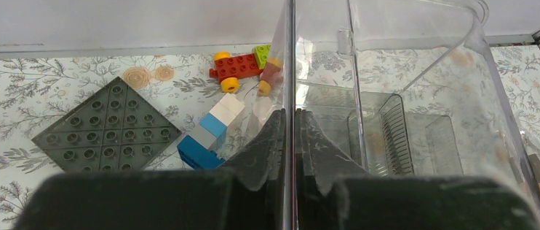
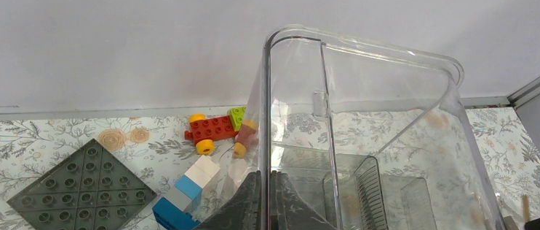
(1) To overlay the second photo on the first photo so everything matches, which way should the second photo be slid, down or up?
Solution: Up
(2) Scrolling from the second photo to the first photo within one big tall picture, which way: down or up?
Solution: Down
